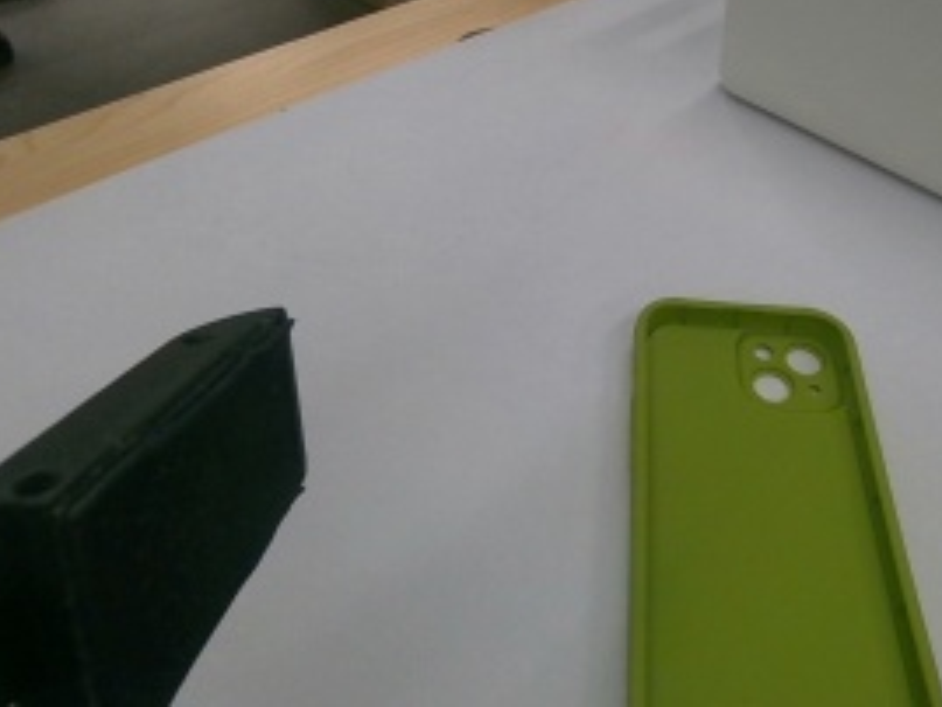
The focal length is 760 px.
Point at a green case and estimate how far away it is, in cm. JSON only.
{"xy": [775, 621], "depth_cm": 20.1}
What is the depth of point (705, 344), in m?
0.27
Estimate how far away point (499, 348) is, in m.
0.27
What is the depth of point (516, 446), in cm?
24.0
